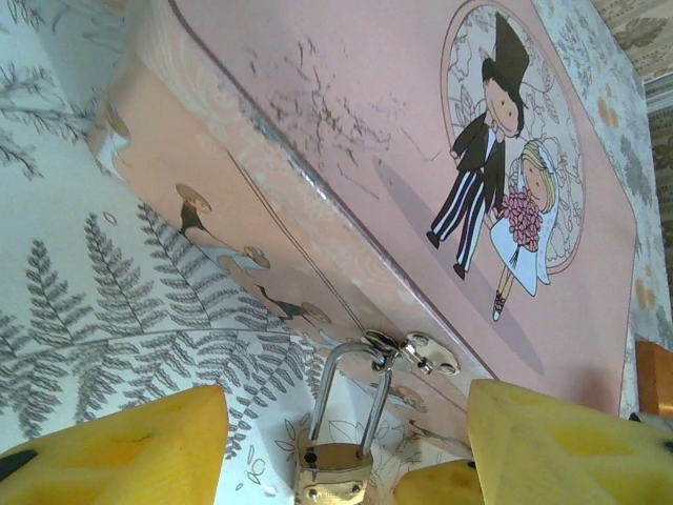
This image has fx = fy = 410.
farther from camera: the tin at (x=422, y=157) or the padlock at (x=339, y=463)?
padlock
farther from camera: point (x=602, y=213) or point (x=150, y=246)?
point (x=602, y=213)
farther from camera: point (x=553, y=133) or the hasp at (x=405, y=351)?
point (x=553, y=133)
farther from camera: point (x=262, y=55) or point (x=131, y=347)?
point (x=131, y=347)
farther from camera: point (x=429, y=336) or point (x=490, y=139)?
point (x=490, y=139)
